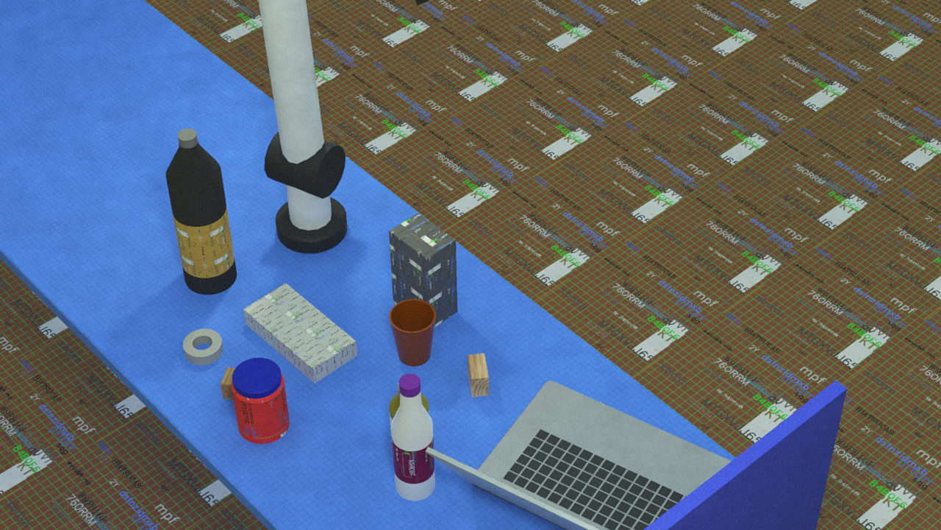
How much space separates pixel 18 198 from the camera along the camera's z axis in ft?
9.689

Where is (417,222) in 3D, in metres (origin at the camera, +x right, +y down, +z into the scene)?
(-0.084, -0.068, 2.654)

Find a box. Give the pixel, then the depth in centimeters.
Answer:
[300, 333], 266.0 centimeters

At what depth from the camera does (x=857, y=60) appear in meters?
4.445

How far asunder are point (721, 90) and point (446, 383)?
6.479ft

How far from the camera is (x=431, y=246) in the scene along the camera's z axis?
2.615m

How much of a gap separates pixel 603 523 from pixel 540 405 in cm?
24.4

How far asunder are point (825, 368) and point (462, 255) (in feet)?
3.824

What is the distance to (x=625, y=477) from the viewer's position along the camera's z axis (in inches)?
97.27

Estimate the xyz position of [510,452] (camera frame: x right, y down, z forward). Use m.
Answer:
(0.061, 0.283, 2.509)

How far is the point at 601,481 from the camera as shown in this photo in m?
2.466

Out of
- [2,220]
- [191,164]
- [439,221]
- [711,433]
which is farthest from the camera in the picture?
[439,221]

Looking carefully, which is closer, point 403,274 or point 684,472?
point 684,472

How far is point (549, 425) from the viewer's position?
8.354 feet

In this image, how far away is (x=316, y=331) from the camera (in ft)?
8.734

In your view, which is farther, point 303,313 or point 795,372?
point 795,372

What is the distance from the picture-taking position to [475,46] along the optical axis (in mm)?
4508

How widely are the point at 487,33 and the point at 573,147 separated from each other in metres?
0.532

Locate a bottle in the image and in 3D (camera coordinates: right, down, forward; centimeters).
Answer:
(412, 443), at (-8.2, 25.5, 236.8)
